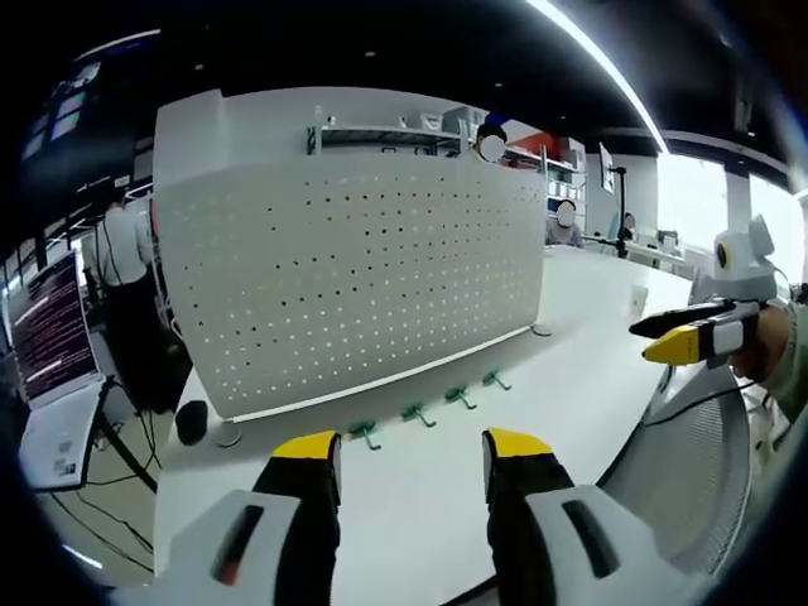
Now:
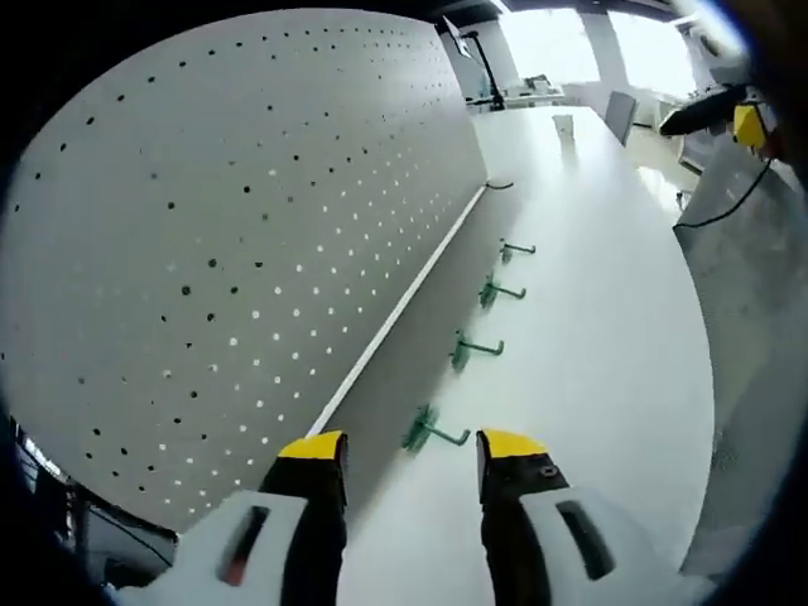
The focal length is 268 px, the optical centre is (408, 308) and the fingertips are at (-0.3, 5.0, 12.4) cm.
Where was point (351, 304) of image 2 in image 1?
[361, 359]
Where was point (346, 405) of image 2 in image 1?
[329, 404]
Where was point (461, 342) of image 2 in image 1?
[414, 409]
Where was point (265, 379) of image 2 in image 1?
[295, 363]
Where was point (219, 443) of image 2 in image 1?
[251, 372]
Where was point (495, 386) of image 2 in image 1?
[413, 439]
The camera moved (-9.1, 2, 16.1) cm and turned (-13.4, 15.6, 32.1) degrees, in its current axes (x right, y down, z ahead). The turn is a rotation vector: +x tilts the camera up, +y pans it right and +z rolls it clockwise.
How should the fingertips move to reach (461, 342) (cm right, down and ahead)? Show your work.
Match in image 1: (414, 409)
Lens distortion: small
Corrected for the turn = (414, 409) rotated by (13.4, -15.6, -32.1) degrees = (379, 347)
Disparity in x = 379 - 461 = -82 px
Pixels from centre = 379 - 408 = -29 px
Depth = (focal length × move right - pixels from centre × move ahead) / disparity = (268 × (-9.1) - (-29) × 16.1) / (-82) = (-2438.8 - (-466.9)) / (-82) = -1971.9 / (-82) = 24.0 cm
Right of the camera = (x - centre x) × depth / focal length = (461 - 408) × 24.0 / 268 = 4.7 cm
Down from the camera = (y - centre y) × depth / focal length = (342 - 308) × 24.0 / 268 = 3.0 cm
Offset = (right, down, depth) - fingertips = (4.7, 3.0, 24.0) - (-0.3, 5.0, 12.4) = (5.0, -2.0, 11.6) cm
If I closed now, would that point be between the fingertips? no
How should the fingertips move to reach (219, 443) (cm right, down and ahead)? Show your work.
Match in image 1: (251, 372)
Lens distortion: too large to triangulate
Depth ≈ 14.9 cm
Right of the camera ≈ -14.7 cm
Down from the camera ≈ 10.5 cm
Offset = (right, down, depth) - fingertips = (-14.7, 10.5, 14.9) - (-0.3, 5.0, 12.4) = (-14.4, 5.5, 2.5) cm
If I closed now, would that point be between the fingertips? no
